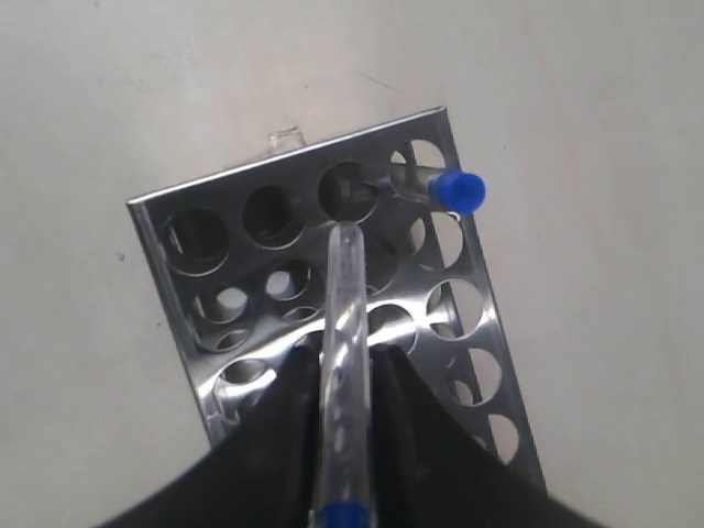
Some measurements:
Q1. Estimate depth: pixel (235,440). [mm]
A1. 79 mm

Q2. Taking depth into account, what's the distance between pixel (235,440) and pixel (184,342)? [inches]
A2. 3.9 in

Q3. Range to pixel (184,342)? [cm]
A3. 17.1 cm

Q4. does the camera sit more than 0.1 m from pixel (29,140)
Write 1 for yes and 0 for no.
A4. 1

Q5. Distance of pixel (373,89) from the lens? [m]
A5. 0.269 m

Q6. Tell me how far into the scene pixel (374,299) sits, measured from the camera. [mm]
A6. 189 mm

